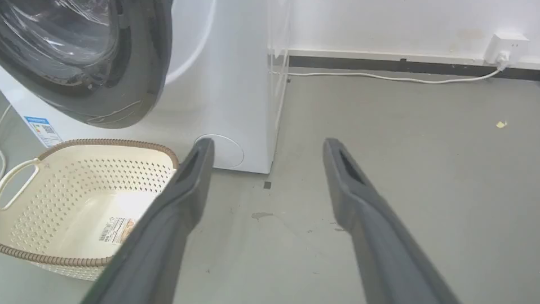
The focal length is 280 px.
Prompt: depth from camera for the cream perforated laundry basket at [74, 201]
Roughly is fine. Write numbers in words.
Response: Sixty centimetres.

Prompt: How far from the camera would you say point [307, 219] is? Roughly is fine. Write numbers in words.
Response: Sixty centimetres.

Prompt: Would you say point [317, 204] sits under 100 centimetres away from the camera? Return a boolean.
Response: True

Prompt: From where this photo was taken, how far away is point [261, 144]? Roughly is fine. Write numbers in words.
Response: Fifty-seven centimetres.

